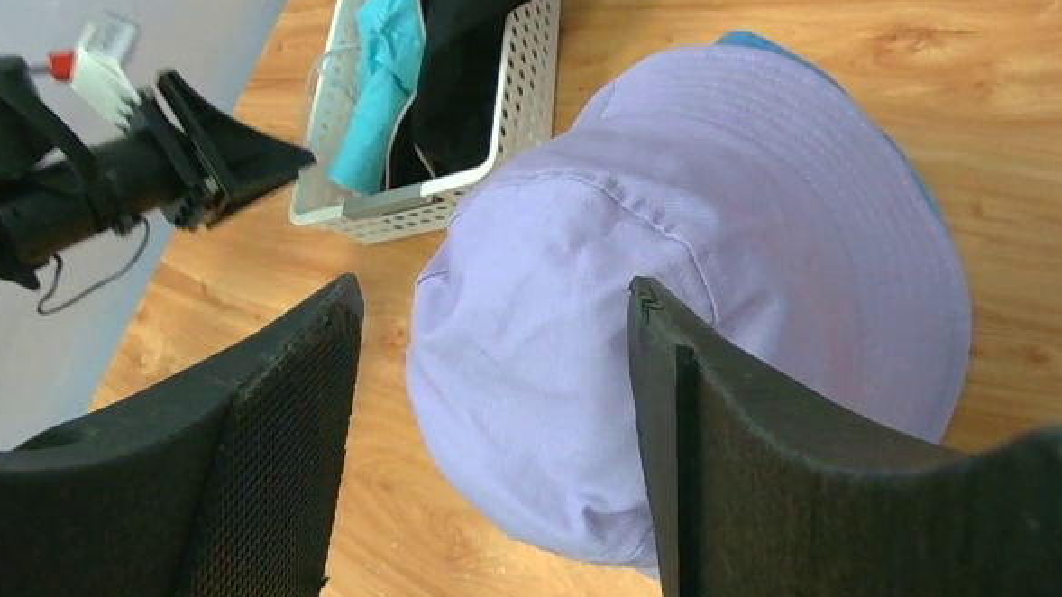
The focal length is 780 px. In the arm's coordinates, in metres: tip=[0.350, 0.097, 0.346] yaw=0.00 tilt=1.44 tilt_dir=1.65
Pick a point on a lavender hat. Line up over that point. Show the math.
Lavender hat: at (723, 184)
Going straight down, the gripper lands at: (862, 524)
Error right in the picture ≈ 0.015 m, ignoring height (the point only appears left of the landing spot because of the viewpoint)
Error up in the picture ≈ 0.082 m
Picture right, in the arm's axes = (cos(yaw), sin(yaw)) = (cos(0.00), sin(0.00)) = (1.000, 0.000)
Picture up, in the arm's axes = (-sin(yaw), cos(yaw)) = (0.000, 1.000)
Move = error right * picture right + error up * picture up = 0.015 * (1.000, 0.000) + 0.082 * (0.000, 1.000) = (0.015, 0.082) m
Goal = tip + move = (0.350, 0.097) + (0.015, 0.082) = (0.365, 0.179) m
Distance to move = sqrt(0.015^2 + 0.082^2) = 0.083 m
Lined up before moving (within 0.02 m)? 0.083 >= 0.02, so no
